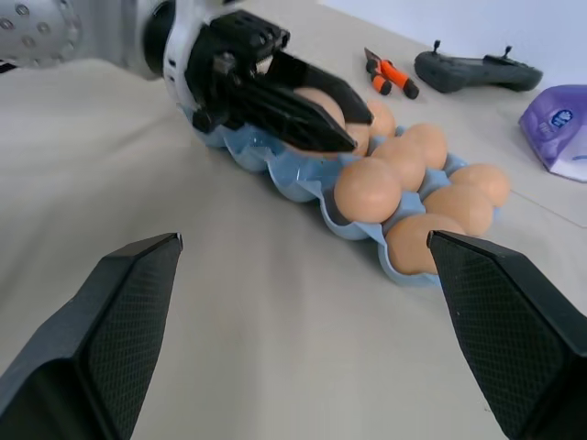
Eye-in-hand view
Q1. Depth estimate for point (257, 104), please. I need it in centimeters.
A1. Its depth is about 20.6 centimeters.

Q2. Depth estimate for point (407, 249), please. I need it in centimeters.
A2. Its depth is about 21.8 centimeters.

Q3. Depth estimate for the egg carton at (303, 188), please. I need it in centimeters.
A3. Its depth is about 23.9 centimeters.

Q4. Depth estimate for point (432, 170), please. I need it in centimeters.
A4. Its depth is about 27.7 centimeters.

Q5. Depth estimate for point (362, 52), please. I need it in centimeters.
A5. Its depth is about 58.9 centimeters.

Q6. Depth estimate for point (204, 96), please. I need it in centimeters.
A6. Its depth is about 21.7 centimeters.

